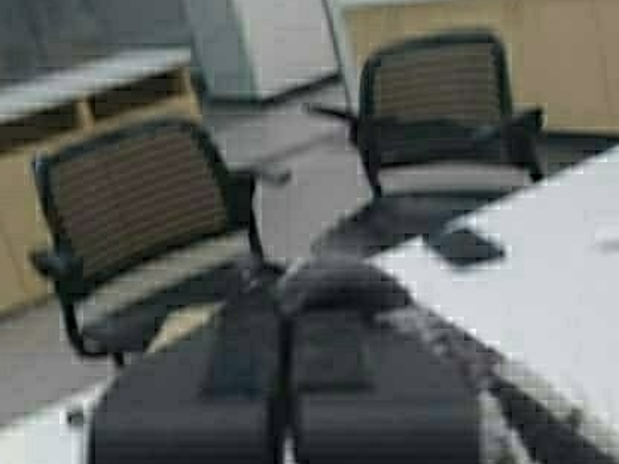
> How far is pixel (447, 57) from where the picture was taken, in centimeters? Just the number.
216.3
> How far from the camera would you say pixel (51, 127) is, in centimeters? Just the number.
404.0
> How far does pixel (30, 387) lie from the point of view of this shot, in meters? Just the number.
3.223
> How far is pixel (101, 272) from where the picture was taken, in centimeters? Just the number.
189.5
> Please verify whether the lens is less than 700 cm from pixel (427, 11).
Yes
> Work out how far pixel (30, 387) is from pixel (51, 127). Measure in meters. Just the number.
1.279
